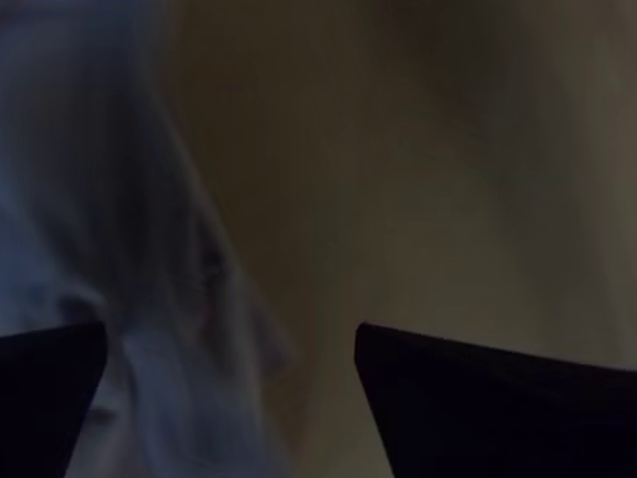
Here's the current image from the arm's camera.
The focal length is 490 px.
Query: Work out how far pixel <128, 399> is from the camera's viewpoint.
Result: 14.3 centimeters
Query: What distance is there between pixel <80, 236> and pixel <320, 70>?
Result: 11.0 centimeters
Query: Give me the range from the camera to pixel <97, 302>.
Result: 14.0 centimeters
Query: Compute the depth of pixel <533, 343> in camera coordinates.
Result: 21.2 centimeters
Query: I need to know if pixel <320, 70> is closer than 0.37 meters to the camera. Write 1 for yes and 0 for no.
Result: 1
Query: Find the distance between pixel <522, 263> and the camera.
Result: 21.2 centimeters
